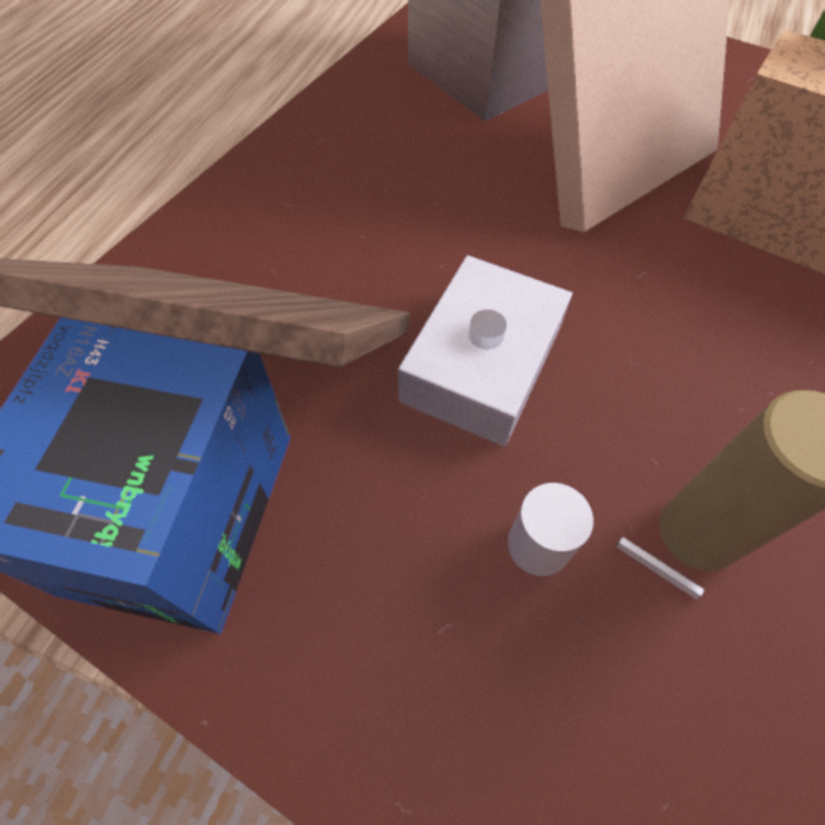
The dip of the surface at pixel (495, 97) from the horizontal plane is 90°.
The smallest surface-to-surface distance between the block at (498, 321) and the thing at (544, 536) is 3 centimeters.
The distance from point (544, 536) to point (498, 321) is 9 centimeters.
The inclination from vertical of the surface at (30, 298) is 47°.
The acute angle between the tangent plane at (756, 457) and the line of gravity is 0°.
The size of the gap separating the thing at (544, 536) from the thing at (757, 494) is 4 centimeters.
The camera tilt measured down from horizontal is 60°.
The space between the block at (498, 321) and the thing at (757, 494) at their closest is 7 centimeters.
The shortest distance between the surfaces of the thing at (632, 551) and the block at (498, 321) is 6 centimeters.
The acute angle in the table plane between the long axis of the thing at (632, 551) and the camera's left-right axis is 37°.
